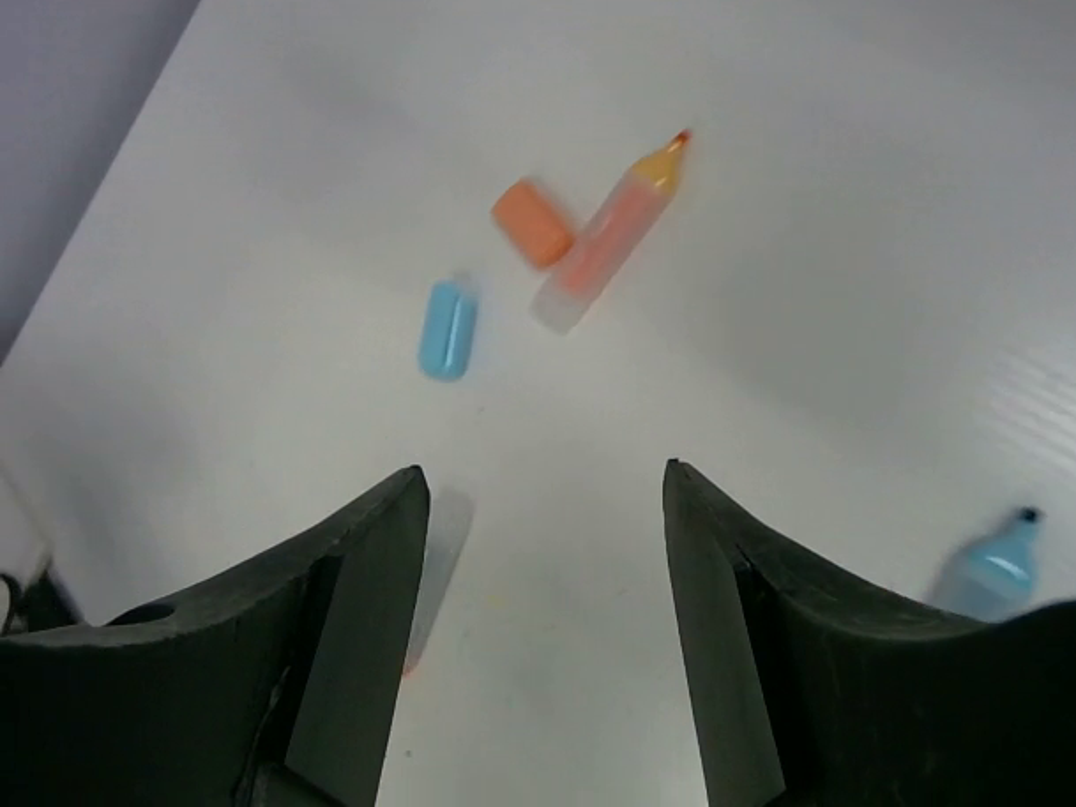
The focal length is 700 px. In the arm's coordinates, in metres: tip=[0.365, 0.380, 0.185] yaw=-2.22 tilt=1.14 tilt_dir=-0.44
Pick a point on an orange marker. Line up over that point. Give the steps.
Orange marker: at (629, 211)
Where the gripper would land: (713, 507)
Gap right in the picture ≈ -0.025 m
Gap up in the picture ≈ 0.127 m
Picture right, in the arm's axes = (cos(yaw), sin(yaw)) = (cos(-2.22), sin(-2.22)) = (-0.605, -0.797)
Picture up, in the arm's axes = (-sin(yaw), cos(yaw)) = (0.797, -0.605)
Move = gap right × picture right + gap up × picture up = -0.025 × (-0.605, -0.797) + 0.127 × (0.797, -0.605) = (0.116, -0.057) m
New position = tip + move = (0.365, 0.380) + (0.116, -0.057) = (0.481, 0.323) m
Distance to move = √(0.116² + (-0.057)²) = 0.129 m
Lined up before the move (within 0.02 m)? 0.129 ≥ 0.02, so no
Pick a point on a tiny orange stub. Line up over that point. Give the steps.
Tiny orange stub: at (523, 211)
Where the gripper would land: (713, 507)
Gap right in the picture ≈ -0.074 m
Gap up in the picture ≈ 0.136 m
Picture right, in the arm's axes = (cos(yaw), sin(yaw)) = (cos(-2.22), sin(-2.22)) = (-0.605, -0.797)
Picture up, in the arm's axes = (-sin(yaw), cos(yaw)) = (0.797, -0.605)
Move = gap right × picture right + gap up × picture up = -0.074 × (-0.605, -0.797) + 0.136 × (0.797, -0.605) = (0.153, -0.023) m
New position = tip + move = (0.365, 0.380) + (0.153, -0.023) = (0.518, 0.357) m
Distance to move = √(0.153² + (-0.023)²) = 0.155 m
Lined up before the move (within 0.02 m)? 0.155 ≥ 0.02, so no
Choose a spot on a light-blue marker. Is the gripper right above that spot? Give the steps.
Light-blue marker: at (453, 304)
Where the gripper would land: (713, 507)
Gap right in the picture ≈ -0.114 m
Gap up in the picture ≈ 0.098 m
Picture right, in the arm's axes = (cos(yaw), sin(yaw)) = (cos(-2.22), sin(-2.22)) = (-0.605, -0.797)
Picture up, in the arm's axes = (-sin(yaw), cos(yaw)) = (0.797, -0.605)
Move = gap right × picture right + gap up × picture up = -0.114 × (-0.605, -0.797) + 0.098 × (0.797, -0.605) = (0.147, 0.032) m
New position = tip + move = (0.365, 0.380) + (0.147, 0.032) = (0.512, 0.412) m
Distance to move = √(0.147² + 0.032²) = 0.150 m
Lined up (within 0.02 m)? 0.150 ≥ 0.02, so no
